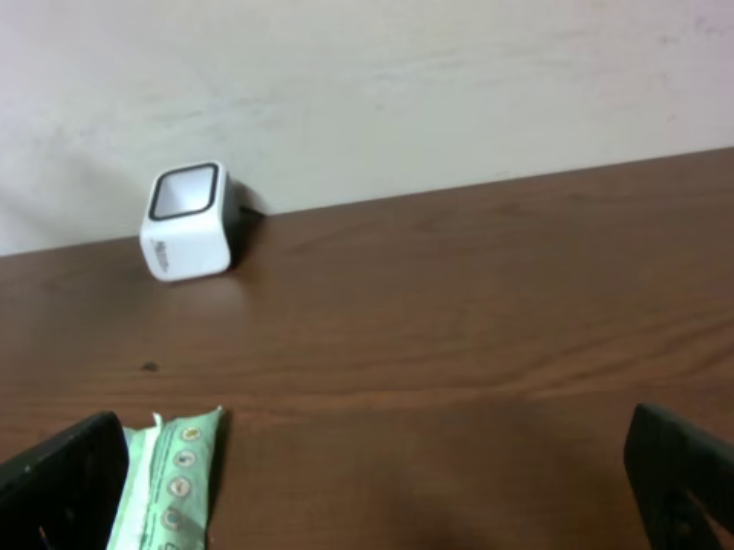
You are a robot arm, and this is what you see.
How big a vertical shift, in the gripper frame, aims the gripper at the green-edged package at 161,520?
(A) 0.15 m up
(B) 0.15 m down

B

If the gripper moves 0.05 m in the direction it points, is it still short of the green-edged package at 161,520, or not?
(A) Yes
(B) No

A

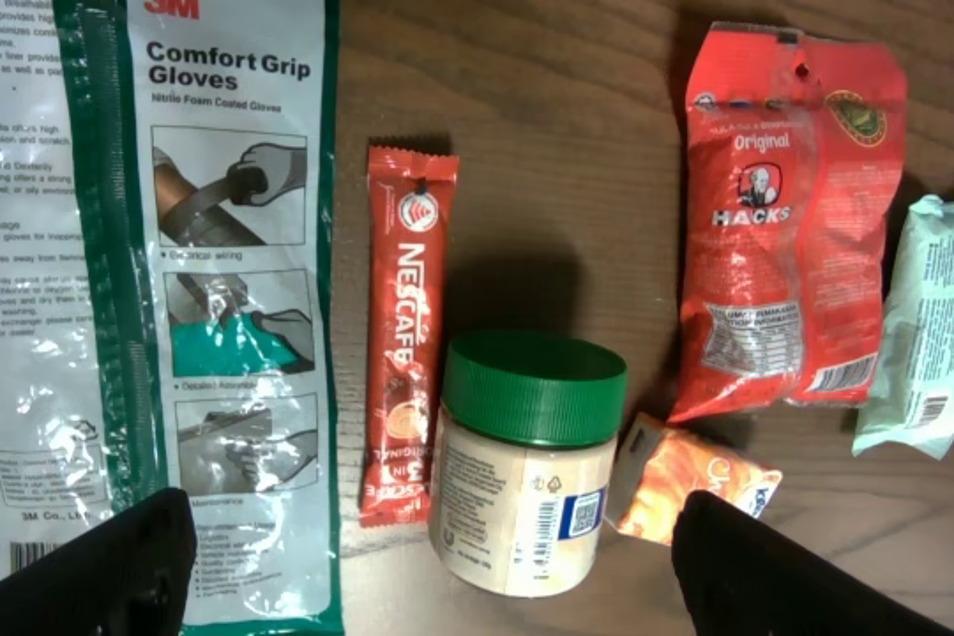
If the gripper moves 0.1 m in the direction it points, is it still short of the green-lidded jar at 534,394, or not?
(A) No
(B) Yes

A

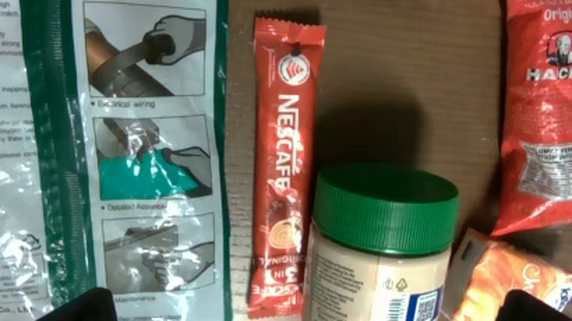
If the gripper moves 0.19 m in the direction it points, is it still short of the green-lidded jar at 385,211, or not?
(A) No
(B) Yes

A

